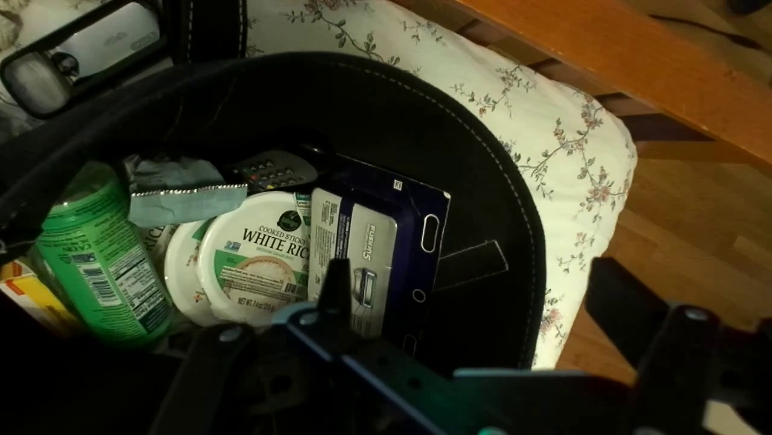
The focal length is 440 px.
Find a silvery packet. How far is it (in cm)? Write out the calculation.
Pixel: (186, 199)
Endpoints: (186, 157), (188, 222)
Span in pixels = √((188 − 186)² + (222 − 157)²) = 65 px
Real span ≈ 5.4 cm
Depth = focal length × real span ÷ span in pixels = 440 × 5.4 ÷ 65 = 36.6 cm
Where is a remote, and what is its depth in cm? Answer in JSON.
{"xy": [274, 170], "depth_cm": 36.5}
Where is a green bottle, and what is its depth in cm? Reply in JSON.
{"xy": [102, 272], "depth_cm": 33.2}
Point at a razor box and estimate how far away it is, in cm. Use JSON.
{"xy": [362, 266], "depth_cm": 36.0}
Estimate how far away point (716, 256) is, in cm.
157.0
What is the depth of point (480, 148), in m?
0.284
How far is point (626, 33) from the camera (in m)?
0.409
